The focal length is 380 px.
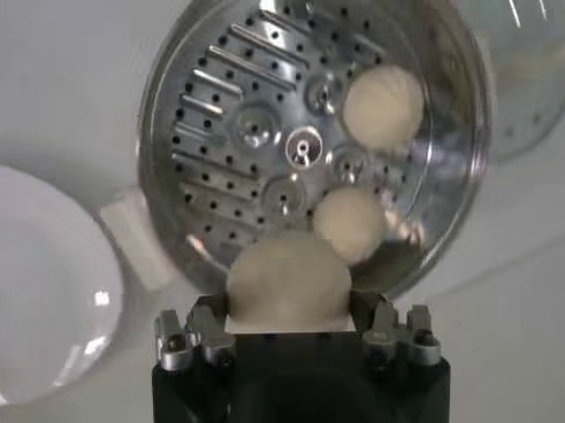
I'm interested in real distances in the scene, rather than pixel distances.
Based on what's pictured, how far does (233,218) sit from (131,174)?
182 mm

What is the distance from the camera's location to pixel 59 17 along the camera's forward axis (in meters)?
0.41

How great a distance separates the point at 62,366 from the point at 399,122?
51.3cm

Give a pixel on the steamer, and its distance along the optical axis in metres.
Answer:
(208,105), 0.335 metres

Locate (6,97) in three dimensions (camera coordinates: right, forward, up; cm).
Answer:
(-30.4, 41.3, 12.6)

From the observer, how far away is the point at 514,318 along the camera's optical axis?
609 mm

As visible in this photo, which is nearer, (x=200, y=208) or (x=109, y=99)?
(x=200, y=208)

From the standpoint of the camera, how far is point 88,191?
46.2cm

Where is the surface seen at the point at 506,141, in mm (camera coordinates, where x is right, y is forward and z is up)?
(368, 622, 114)

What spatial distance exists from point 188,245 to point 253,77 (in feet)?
0.53

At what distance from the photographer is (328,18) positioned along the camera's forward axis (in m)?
0.35

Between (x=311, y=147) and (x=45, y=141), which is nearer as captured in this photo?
(x=311, y=147)

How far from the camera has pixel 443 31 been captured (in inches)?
12.65

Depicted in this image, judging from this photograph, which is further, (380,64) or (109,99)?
(109,99)

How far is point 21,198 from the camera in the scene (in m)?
0.43

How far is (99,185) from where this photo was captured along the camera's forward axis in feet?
1.52

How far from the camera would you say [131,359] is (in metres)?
0.54
